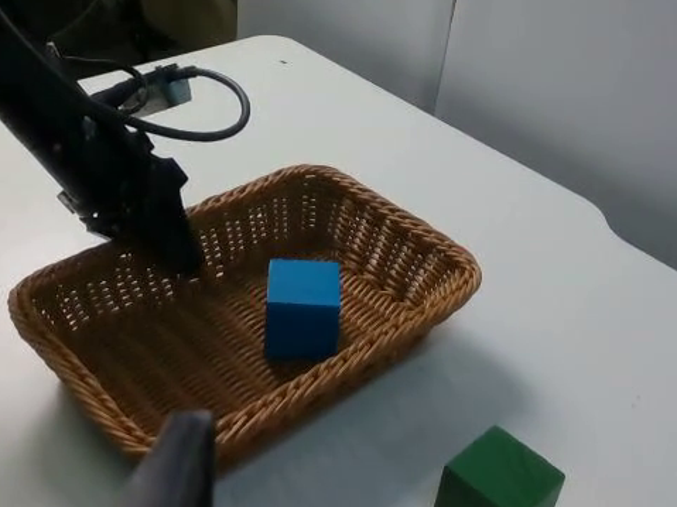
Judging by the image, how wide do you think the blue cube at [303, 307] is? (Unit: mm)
Something like 50 millimeters.
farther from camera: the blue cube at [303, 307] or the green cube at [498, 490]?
The blue cube sits farther back.
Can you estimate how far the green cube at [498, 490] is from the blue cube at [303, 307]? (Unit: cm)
approx 17.2 centimeters
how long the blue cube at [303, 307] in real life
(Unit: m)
I'd say 0.072 meters.
